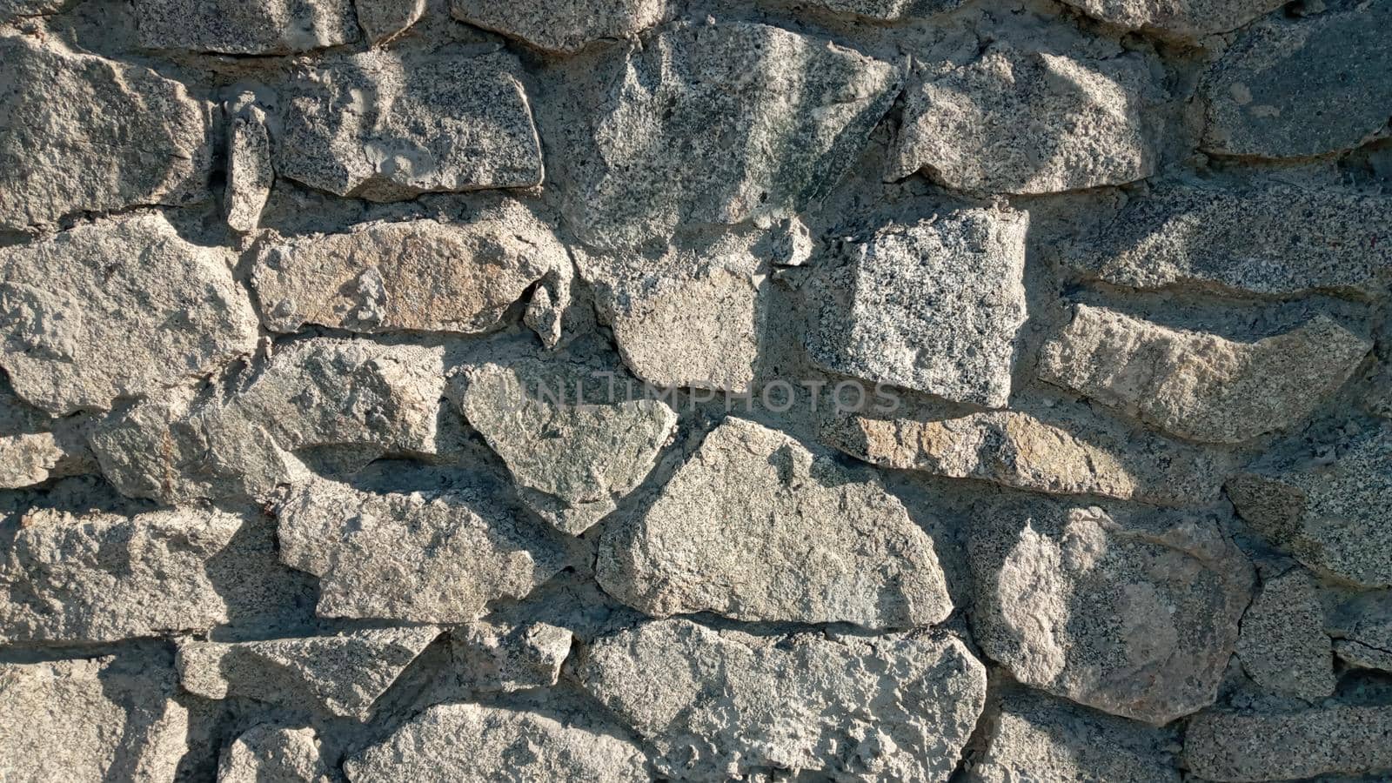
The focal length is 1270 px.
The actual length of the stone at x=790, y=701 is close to 0.4 m.
